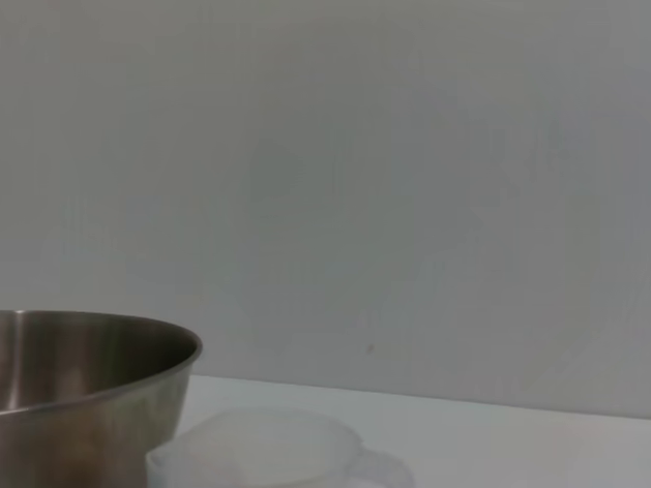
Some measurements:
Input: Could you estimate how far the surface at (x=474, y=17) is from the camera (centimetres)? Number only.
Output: 48.2
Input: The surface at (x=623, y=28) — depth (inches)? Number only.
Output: 18.2
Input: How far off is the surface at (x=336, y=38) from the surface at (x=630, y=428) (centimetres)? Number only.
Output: 38.0
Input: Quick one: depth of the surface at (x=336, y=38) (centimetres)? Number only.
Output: 50.4
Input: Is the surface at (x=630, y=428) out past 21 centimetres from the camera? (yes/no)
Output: yes
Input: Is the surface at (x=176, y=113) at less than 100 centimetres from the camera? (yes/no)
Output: yes
